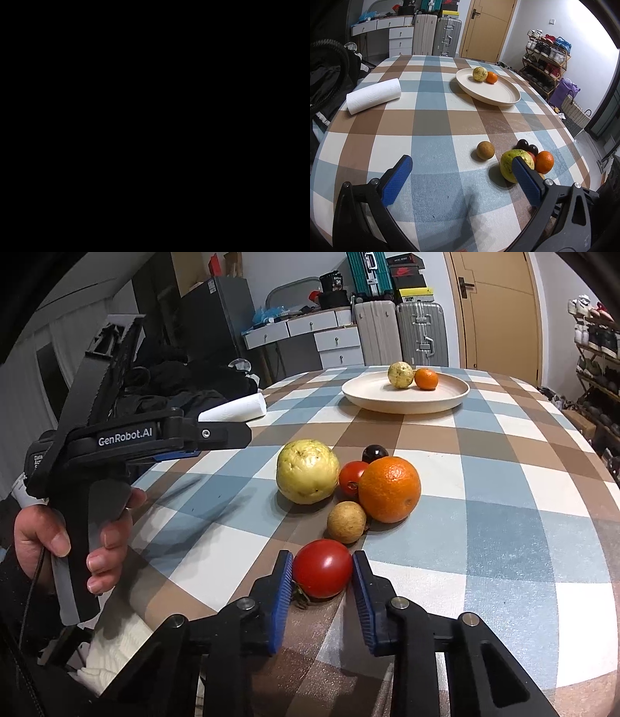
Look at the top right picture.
Question: Would a 20 mm slot accommodate the lone brown fruit at column 485, row 150 widthwise? True or false?
Answer: False.

Question: Depth reading at the paper towel roll at column 374, row 97?
Answer: 208 mm.

